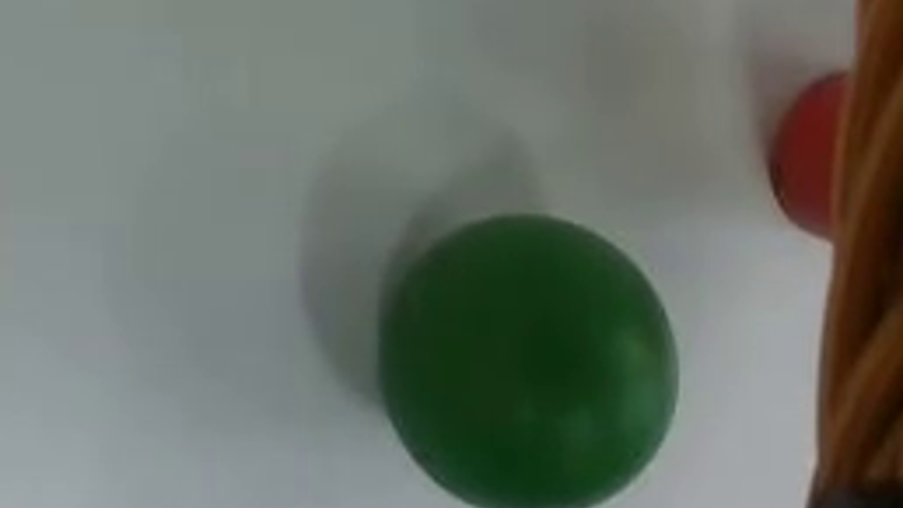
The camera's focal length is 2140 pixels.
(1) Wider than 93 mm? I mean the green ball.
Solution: no
